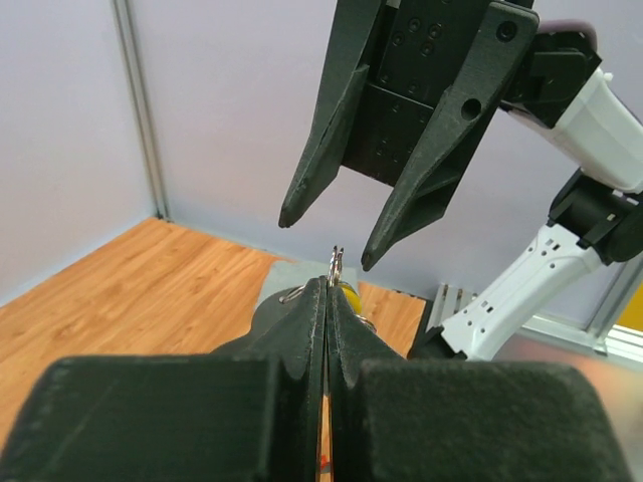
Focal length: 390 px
[INFO] measured depth of the surface at (49, 296): 73 centimeters
[INFO] the surface at (8, 214) range from camera: 69 centimeters
[INFO] depth of the surface at (148, 46): 81 centimeters
[INFO] distance between the surface at (226, 167) and the surface at (148, 46): 29 centimeters
